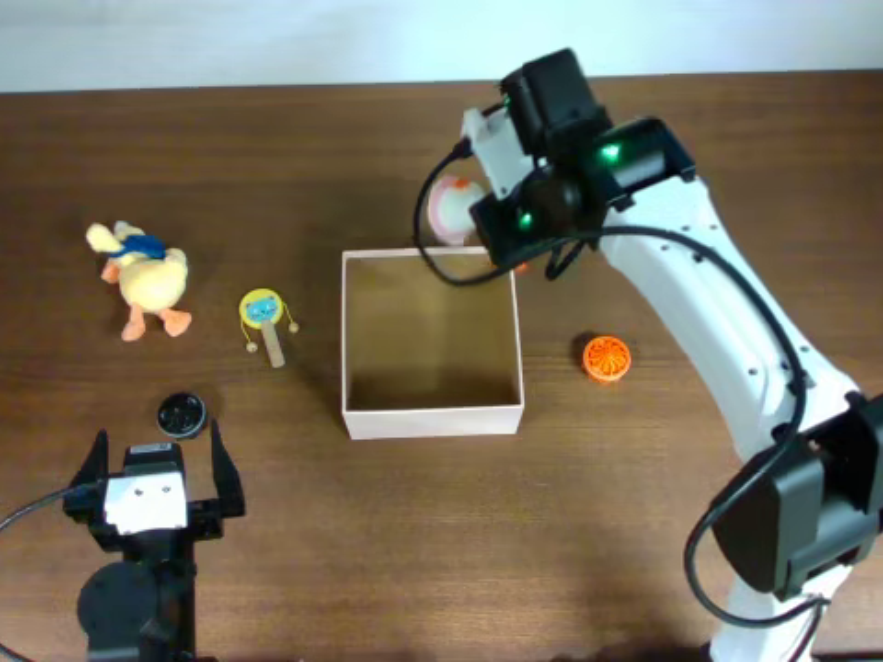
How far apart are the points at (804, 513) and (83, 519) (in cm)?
56.5
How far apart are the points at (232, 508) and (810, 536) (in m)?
0.48
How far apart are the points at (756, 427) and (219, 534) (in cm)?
47.8
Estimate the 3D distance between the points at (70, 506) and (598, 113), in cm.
52.1
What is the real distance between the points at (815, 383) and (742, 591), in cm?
19.9
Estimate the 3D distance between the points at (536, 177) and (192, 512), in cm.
39.3
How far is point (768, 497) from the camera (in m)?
0.46
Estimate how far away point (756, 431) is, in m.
0.47
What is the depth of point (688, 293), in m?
0.51
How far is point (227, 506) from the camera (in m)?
0.75
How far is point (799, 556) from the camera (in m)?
0.49
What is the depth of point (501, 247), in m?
0.72
